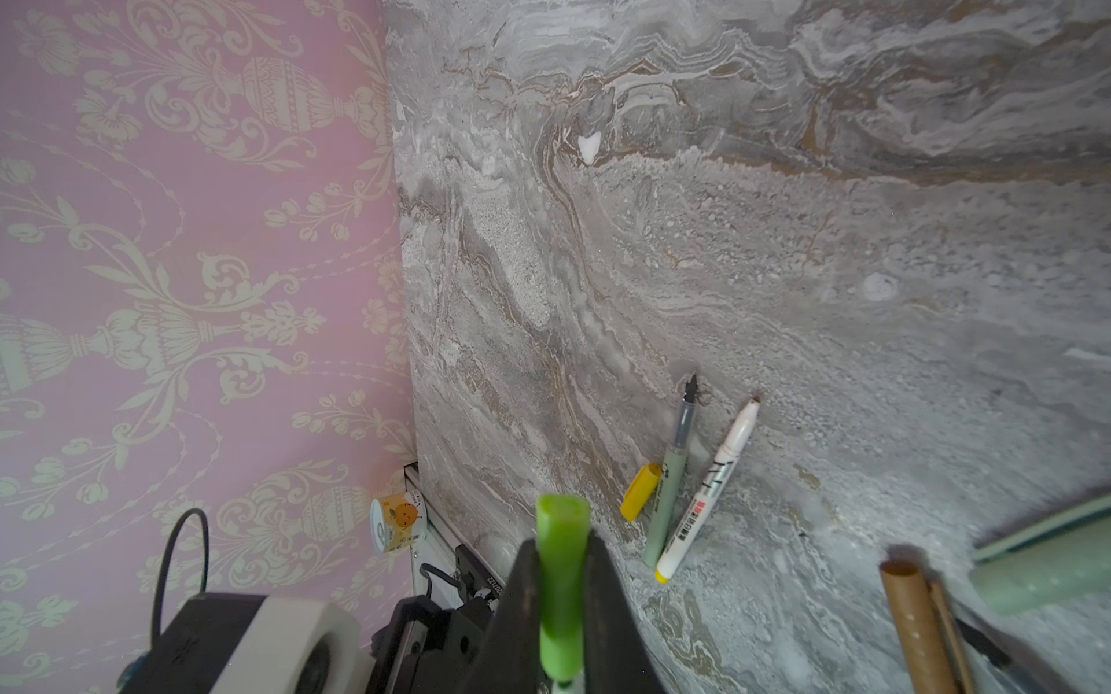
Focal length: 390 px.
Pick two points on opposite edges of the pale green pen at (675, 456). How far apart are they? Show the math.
Real size ≈ 12.2 cm
Endpoints: (649, 567), (695, 374)
Apparent size = √((695 - 649)² + (567 - 374)²) = 198 px
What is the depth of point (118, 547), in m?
0.458
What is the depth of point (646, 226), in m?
0.228
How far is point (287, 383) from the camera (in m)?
0.544
